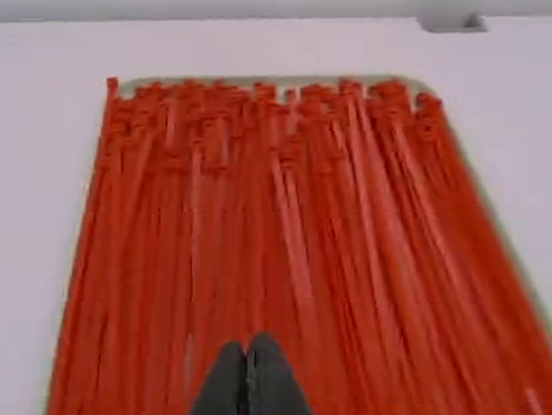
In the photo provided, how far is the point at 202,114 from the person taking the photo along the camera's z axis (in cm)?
38.9

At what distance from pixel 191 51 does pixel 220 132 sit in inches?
4.95

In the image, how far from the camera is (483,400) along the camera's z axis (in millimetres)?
265

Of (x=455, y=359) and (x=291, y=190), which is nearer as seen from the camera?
(x=455, y=359)

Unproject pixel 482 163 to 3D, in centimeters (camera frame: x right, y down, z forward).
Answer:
(15.1, -3.3, 38.9)

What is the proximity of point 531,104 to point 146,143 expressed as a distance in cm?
31.8

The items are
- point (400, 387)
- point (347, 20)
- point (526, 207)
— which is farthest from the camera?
point (347, 20)

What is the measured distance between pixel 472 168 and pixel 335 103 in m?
0.113

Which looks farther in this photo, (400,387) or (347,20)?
(347,20)

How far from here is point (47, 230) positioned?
317mm

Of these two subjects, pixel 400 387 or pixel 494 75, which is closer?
pixel 400 387

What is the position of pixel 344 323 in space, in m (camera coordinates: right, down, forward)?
(0.036, 0.062, 0.286)

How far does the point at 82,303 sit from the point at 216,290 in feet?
0.242

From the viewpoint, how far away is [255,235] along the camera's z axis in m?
0.319

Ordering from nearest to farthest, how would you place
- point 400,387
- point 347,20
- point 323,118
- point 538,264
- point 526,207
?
point 400,387 → point 538,264 → point 526,207 → point 323,118 → point 347,20

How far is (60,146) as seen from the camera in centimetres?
36.8

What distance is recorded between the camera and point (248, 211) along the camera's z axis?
33.1 cm

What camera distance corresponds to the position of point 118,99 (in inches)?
15.55

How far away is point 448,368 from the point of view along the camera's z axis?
10.76 inches

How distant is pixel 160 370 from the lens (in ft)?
0.859

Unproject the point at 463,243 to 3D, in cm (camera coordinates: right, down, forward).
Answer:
(11.4, 2.2, 32.7)

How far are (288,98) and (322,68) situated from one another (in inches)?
2.41
